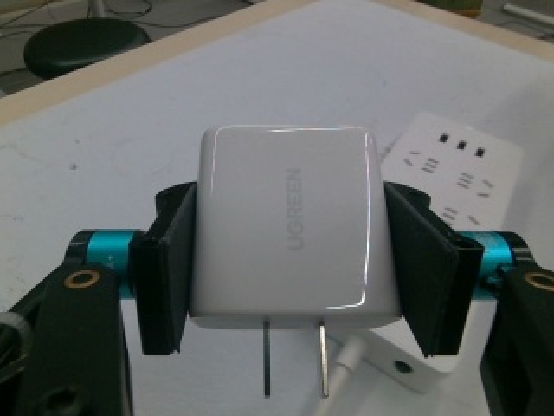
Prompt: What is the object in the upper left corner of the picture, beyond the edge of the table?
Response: It appears to be a stool with a round, dark seat.

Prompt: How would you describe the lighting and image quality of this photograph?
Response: The image is somewhat dim and soft, with bright reflections along the glossy edges of the held object.

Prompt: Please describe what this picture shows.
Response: A gripper with two black jaws holds a white UGREEN charger with its prongs exposed above a white table, on which a white power strip is lying.

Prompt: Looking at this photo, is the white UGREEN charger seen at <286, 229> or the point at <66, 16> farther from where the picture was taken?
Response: The more distant is the point at <66, 16>.

